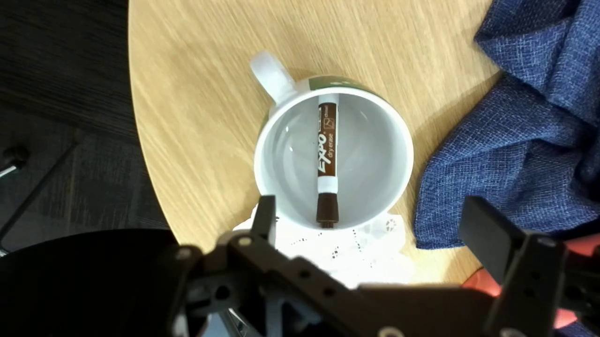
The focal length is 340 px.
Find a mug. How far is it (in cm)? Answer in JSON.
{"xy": [376, 159], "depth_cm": 30.8}
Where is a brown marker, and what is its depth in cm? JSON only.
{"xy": [328, 214], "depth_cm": 25.9}
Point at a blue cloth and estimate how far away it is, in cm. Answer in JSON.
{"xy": [517, 156], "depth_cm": 34.5}
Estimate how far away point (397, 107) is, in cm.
33.0
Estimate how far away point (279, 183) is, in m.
0.28
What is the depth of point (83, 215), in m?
1.17
